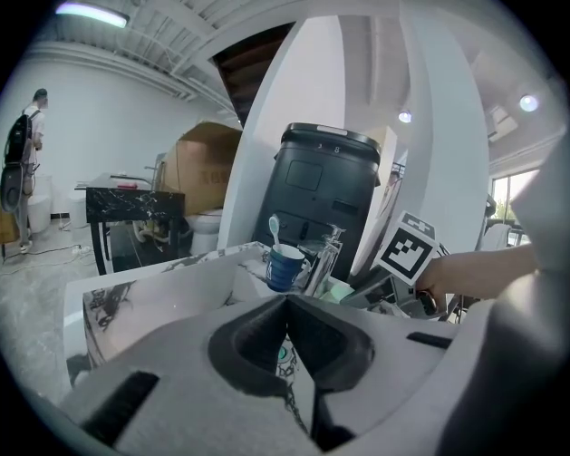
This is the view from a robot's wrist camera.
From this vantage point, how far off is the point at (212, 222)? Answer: Seen from the camera, the point at (212, 222) lies at a depth of 0.983 m.
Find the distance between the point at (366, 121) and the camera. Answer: Seen from the camera, the point at (366, 121) lies at a depth of 2.586 m.
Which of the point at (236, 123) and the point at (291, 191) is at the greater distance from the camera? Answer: As for the point at (236, 123) and the point at (291, 191), the farther away is the point at (236, 123).
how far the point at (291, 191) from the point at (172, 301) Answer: The straight-line distance between the point at (291, 191) and the point at (172, 301) is 0.595 m.
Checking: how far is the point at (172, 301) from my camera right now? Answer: From the lens, the point at (172, 301) is about 0.196 m away.
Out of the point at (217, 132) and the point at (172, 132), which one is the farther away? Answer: In terms of distance to the camera, between the point at (217, 132) and the point at (172, 132) the larger belongs to the point at (172, 132).
